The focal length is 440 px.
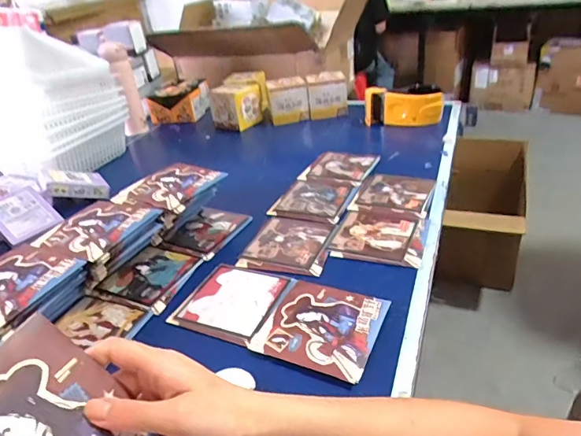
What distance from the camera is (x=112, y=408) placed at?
277mm

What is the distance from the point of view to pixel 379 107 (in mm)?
1015

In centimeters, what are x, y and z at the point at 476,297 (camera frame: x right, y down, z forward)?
(74.4, 31.9, 175.0)

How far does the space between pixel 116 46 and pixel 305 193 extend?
0.678 m

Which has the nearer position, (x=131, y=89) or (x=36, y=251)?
(x=36, y=251)

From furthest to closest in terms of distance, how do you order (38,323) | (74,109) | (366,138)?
(366,138) > (74,109) > (38,323)

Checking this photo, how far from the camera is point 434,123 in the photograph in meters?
0.994

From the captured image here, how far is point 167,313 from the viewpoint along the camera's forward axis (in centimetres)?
53.1

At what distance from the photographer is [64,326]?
20.86 inches

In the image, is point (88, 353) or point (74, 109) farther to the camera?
point (74, 109)

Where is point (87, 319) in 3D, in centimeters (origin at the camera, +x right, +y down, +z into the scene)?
(-24.5, 12.3, 53.0)

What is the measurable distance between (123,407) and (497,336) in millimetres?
1437

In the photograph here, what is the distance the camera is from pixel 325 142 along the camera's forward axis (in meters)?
1.065

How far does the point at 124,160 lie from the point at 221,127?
0.299m

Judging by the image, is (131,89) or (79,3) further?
(79,3)

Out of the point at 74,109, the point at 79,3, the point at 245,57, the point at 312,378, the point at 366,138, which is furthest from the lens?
the point at 79,3

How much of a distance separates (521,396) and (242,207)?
994mm

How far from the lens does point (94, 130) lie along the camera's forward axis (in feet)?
3.131

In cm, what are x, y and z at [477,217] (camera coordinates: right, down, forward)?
(61.6, -0.1, 144.2)

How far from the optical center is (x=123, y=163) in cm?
120.9

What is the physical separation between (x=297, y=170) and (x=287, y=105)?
0.166m

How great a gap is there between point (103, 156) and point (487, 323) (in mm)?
1326

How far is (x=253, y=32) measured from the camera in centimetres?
125.0
